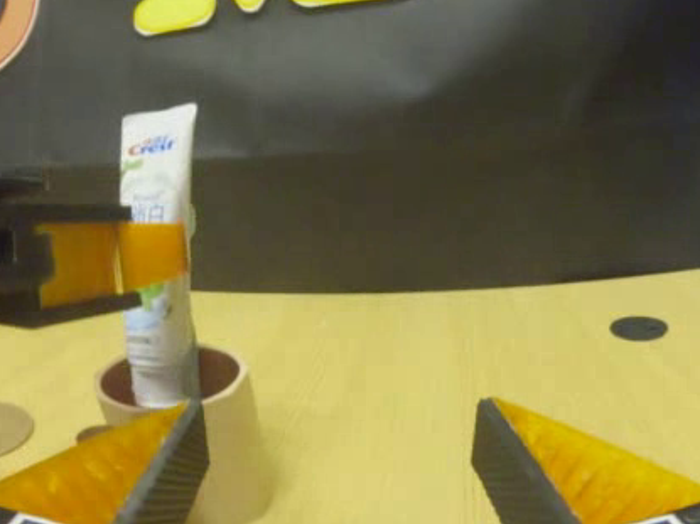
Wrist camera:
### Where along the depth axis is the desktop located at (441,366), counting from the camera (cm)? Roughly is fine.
43 cm

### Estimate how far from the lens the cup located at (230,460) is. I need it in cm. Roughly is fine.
24 cm

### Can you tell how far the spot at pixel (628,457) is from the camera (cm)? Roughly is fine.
11 cm

